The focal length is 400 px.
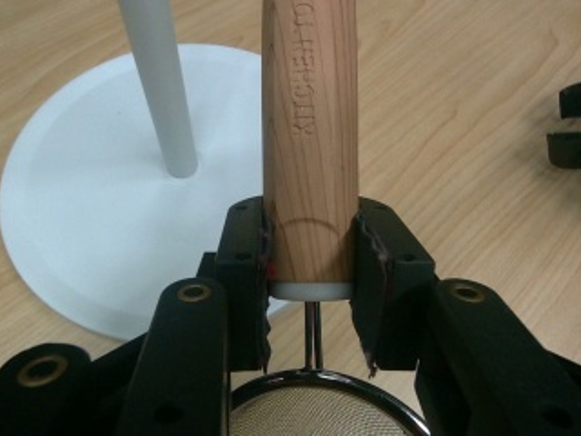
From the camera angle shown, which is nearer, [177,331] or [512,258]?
[177,331]

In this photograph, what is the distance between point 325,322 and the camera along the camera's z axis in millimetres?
211

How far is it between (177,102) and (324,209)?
0.12 meters

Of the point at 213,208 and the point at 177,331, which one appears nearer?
the point at 177,331

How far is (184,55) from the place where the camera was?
278 mm

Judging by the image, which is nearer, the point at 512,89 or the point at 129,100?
the point at 129,100

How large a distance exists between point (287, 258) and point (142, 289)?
0.435ft

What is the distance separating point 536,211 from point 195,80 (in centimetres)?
23.8

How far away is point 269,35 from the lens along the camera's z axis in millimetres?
98

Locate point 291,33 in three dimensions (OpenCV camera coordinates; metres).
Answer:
(0.000, -0.044, 0.095)

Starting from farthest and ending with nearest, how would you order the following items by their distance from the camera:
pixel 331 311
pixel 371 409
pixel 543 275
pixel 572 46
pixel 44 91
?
pixel 572 46
pixel 44 91
pixel 543 275
pixel 331 311
pixel 371 409

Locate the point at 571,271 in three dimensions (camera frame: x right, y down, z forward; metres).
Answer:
(0.163, 0.031, 0.237)

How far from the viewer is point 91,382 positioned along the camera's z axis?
0.196 feet

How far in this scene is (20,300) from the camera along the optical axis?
7.88 inches

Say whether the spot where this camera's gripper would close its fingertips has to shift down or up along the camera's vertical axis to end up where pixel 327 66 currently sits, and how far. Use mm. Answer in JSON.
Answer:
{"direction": "up", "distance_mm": 44}

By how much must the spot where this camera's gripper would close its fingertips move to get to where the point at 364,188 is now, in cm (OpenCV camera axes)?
(4.2, -2.6, 13.8)

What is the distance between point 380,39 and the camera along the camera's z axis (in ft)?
1.04

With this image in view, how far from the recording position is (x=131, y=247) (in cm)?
21.1

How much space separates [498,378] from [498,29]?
35.8 centimetres

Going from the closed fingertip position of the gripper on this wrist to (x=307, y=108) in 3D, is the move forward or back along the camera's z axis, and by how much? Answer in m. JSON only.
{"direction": "back", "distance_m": 0.018}

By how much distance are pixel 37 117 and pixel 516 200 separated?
0.31m

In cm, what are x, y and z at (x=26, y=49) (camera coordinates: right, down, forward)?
(-19.5, -12.4, 27.8)

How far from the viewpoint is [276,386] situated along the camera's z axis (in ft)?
0.30

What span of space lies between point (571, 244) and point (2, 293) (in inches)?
12.86

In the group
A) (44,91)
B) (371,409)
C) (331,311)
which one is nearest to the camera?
(371,409)

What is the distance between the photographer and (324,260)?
0.317ft

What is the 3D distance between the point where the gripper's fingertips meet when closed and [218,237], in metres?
0.11
